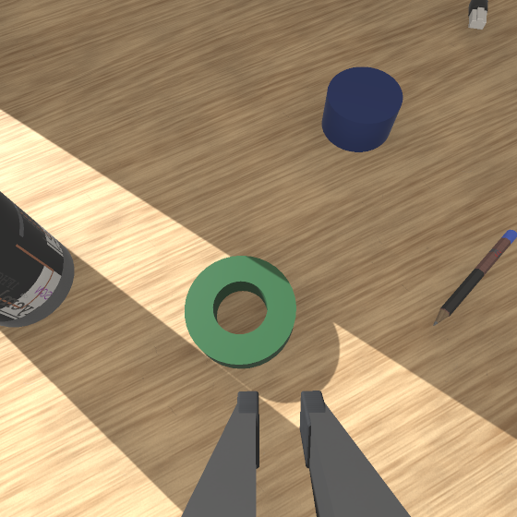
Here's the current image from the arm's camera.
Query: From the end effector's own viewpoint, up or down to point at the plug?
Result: Up.
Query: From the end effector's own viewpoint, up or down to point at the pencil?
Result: Up.
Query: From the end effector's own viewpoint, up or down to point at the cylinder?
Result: Up.
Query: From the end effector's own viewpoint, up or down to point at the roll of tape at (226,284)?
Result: Up.
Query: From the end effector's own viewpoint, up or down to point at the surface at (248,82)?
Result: Up.
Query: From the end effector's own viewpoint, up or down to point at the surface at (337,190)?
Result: Up.
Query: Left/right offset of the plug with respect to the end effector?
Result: Right 179 millimetres.
